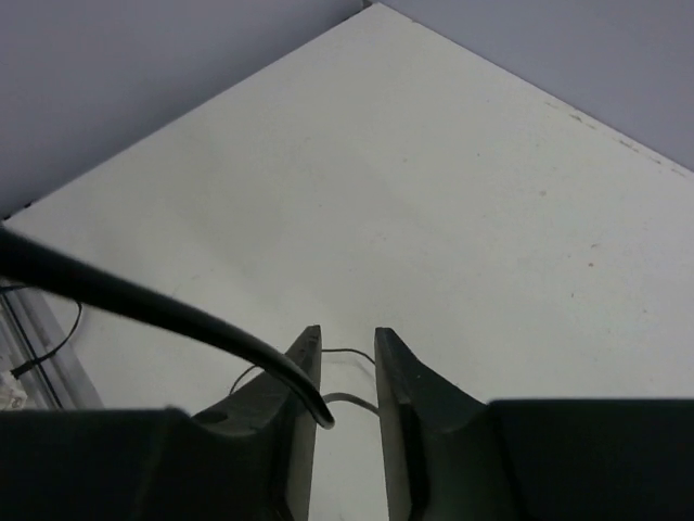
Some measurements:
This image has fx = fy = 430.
So how far away from us is pixel (369,288) in this picture? 19 inches.
Distance of pixel (643,55) from the lens? 20 inches.
Ranking pixel (101,406) and pixel (474,78) by distance from the camera, which comes out farther? Pixel (474,78).
Check whether the distance from the camera to pixel (227,499) exceeds 1.2 inches. True or false? True.
In this picture, how far from the camera is pixel (449,319)? 18 inches.
Is the separation between pixel (658,233) and the camera under 9 inches? True or false? False.
